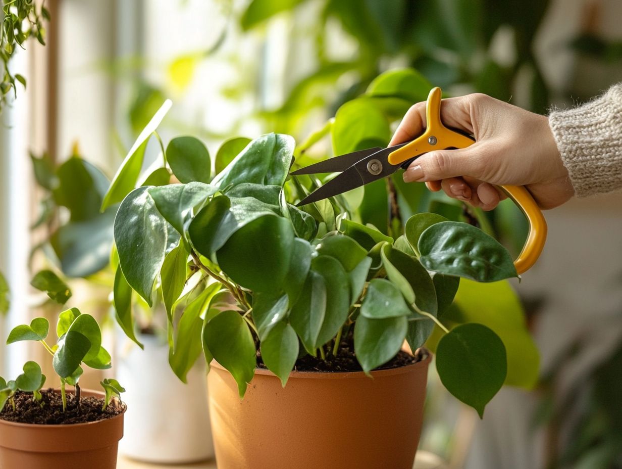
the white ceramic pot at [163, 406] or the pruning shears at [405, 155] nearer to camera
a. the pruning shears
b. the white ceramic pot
a. the pruning shears
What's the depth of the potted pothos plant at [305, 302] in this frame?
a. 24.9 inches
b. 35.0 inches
a. 24.9 inches
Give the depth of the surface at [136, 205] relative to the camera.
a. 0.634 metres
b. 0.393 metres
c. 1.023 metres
a. 0.634 metres
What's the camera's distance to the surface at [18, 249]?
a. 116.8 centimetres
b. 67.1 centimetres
a. 116.8 centimetres
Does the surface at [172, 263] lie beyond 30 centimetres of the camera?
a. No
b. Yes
b. Yes
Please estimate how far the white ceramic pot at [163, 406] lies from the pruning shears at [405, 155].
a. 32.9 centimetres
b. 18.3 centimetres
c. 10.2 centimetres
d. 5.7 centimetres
a. 32.9 centimetres
